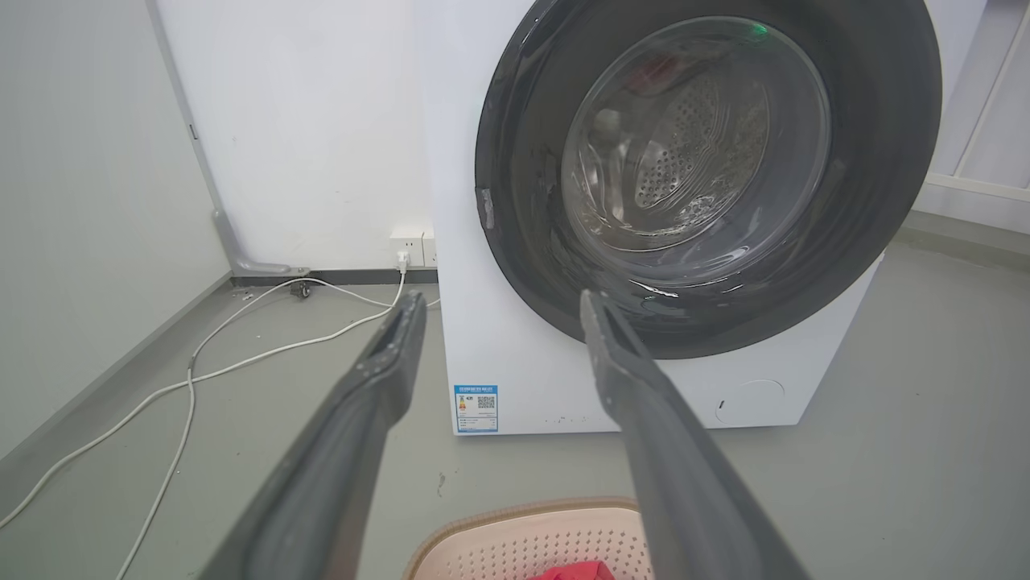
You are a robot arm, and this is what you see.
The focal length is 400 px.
Q: How far off is the small blue-edged label from whoever took this picture? Use a full sentence.
A: The camera sees the small blue-edged label at a depth of 65.0 cm.
Q: Can the hand, opened 3.4 cm, get around the small blue-edged label? True or false?
A: false
Q: I want to know how far the white washing machine is from the camera. Use a full sentence.
A: The distance from the camera to the white washing machine is 48.8 cm.
Q: How far is it from the small blue-edged label near (x=473, y=395) over to the white washing machine near (x=681, y=142)? Use a full sentence.
A: The Euclidean distance from the small blue-edged label near (x=473, y=395) to the white washing machine near (x=681, y=142) measures 48.2 cm.
